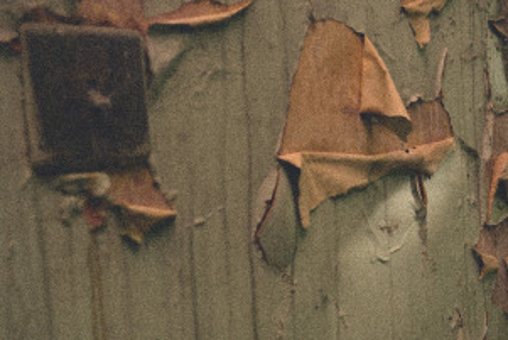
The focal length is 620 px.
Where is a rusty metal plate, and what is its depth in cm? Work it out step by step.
Position in the image: (83, 97)
Edge pixels: (70, 26), (98, 168)
Span in the image = √((98 - 70)² + (168 - 26)²) = 145 px
Physical span ≈ 4.2 cm
Distance = focal length × physical span / span in the image = 620 × 4.2 / 145 = 18.0 cm
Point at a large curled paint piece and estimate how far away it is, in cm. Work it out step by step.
Position in the image: (353, 120)
Edge pixels: (313, 24), (377, 178)
Span in the image = √((377 - 313)² + (178 - 24)²) = 167 px
Physical span ≈ 6.9 cm
Distance = focal length × physical span / span in the image = 620 × 6.9 / 167 = 25.6 cm
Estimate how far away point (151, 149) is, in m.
0.19
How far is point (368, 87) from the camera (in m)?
0.26
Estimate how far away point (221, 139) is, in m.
0.21
